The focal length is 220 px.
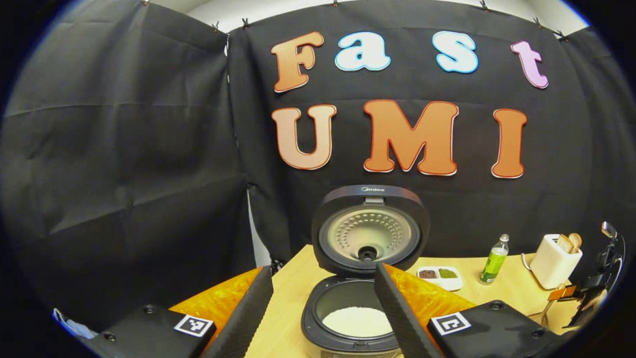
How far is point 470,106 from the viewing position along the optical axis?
0.643 m

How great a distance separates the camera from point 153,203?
623mm

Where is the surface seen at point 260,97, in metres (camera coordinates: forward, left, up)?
(1.019, 0.295, 0.476)

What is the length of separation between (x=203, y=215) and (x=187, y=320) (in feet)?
2.983

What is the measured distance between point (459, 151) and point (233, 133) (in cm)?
106.5

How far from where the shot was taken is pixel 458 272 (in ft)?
1.983

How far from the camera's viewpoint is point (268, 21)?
2.929ft

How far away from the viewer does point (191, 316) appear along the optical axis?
0.069 meters

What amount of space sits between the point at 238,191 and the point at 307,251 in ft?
1.596

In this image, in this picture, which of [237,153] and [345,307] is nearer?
[345,307]

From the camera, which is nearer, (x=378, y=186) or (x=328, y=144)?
(x=378, y=186)

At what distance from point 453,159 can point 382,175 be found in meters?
0.295

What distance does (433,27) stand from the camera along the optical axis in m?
0.624

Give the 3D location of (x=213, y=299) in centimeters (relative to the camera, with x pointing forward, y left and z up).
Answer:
(9.4, 5.9, -7.6)

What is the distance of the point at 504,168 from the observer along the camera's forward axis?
0.620 m

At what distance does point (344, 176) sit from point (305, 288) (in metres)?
0.520

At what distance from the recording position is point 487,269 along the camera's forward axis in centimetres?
50.5

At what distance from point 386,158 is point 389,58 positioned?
48.5 cm

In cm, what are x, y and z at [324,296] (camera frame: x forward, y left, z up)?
(40.4, -1.3, -28.7)

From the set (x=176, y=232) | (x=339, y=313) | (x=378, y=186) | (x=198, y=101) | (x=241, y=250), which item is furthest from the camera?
(x=241, y=250)

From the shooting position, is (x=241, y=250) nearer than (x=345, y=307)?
No

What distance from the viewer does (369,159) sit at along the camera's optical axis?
2.769ft

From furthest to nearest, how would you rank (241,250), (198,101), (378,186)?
(241,250)
(198,101)
(378,186)
